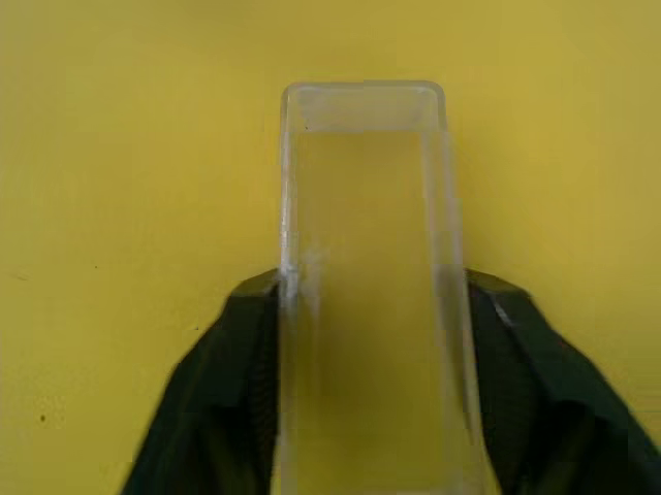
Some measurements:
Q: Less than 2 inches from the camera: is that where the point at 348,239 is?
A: no
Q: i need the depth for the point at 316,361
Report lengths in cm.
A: The camera is 8.1 centimetres from the point at 316,361.
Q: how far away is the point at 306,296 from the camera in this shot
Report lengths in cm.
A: Depth: 9.0 centimetres.
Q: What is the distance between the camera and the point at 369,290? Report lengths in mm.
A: Its depth is about 90 millimetres.
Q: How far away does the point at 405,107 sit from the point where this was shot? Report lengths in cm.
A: It's roughly 9.5 centimetres from the lens.
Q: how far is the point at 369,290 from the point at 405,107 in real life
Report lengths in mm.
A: Best guess: 44 millimetres.
